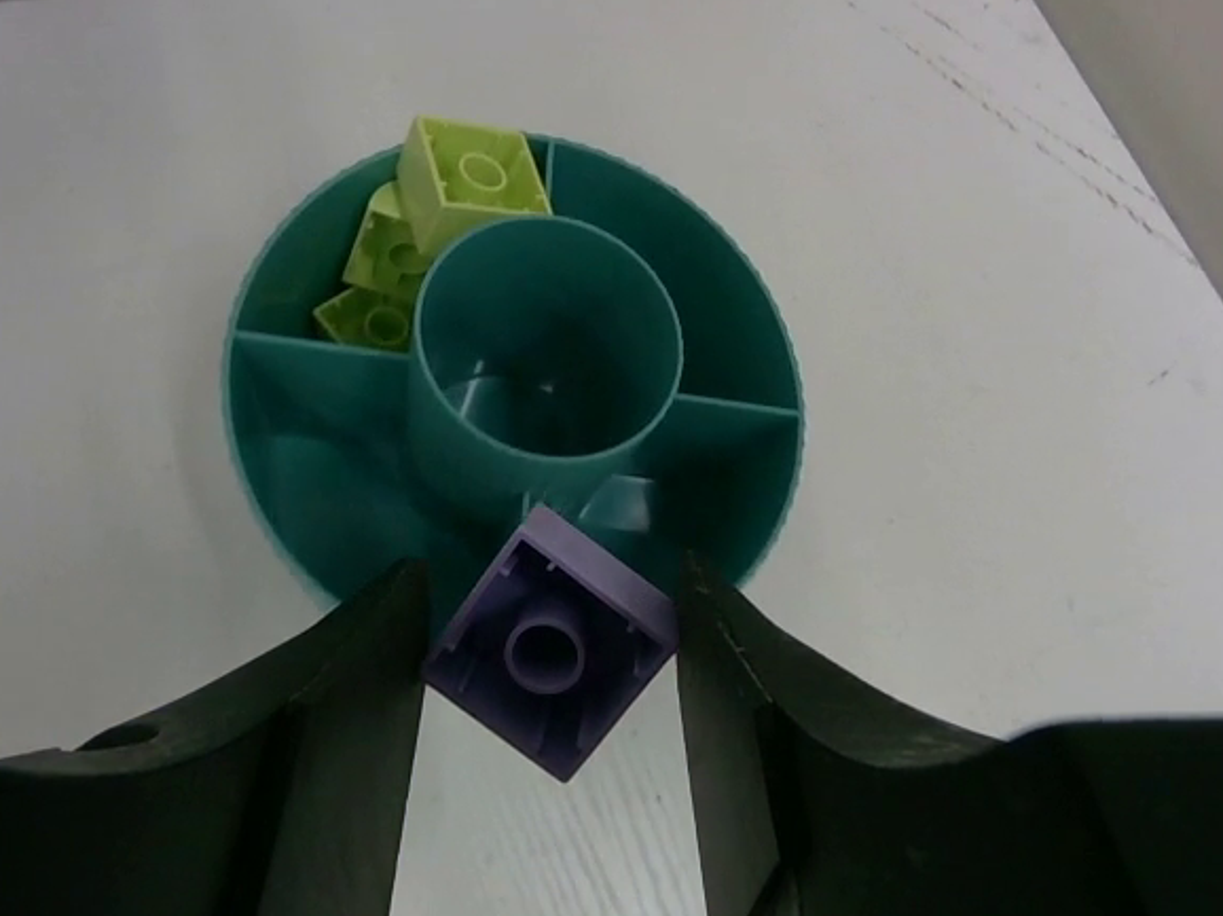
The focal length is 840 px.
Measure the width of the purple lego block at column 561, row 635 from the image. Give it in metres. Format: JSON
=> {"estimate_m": 0.030}
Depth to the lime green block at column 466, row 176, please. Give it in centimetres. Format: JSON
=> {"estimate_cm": 20.9}
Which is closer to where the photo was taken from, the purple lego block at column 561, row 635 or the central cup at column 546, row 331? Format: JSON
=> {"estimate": "purple lego block"}
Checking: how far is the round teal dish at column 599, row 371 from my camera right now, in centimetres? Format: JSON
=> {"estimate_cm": 23.5}
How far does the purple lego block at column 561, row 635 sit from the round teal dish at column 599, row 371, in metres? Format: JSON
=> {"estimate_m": 0.111}
